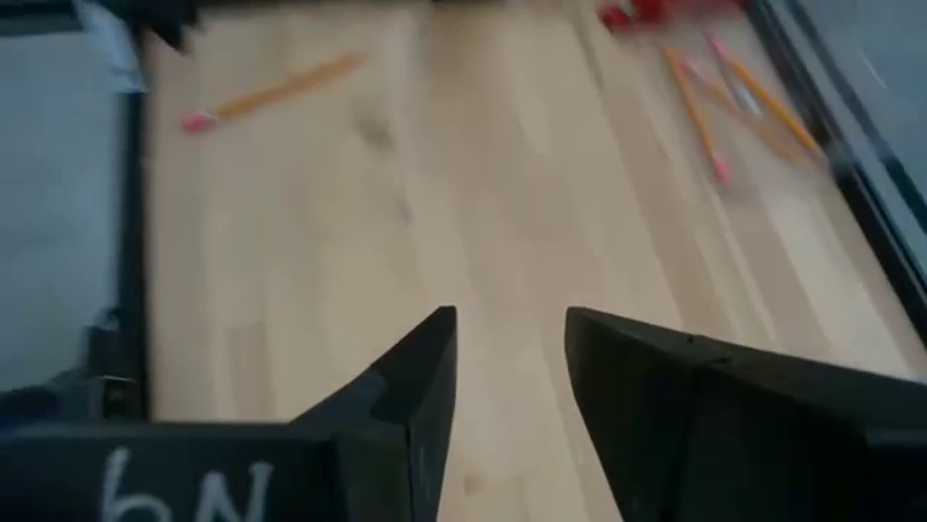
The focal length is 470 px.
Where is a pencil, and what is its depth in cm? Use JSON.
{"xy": [310, 79], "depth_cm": 50.1}
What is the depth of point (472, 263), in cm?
44.6
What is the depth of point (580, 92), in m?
0.54
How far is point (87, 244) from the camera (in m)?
0.41
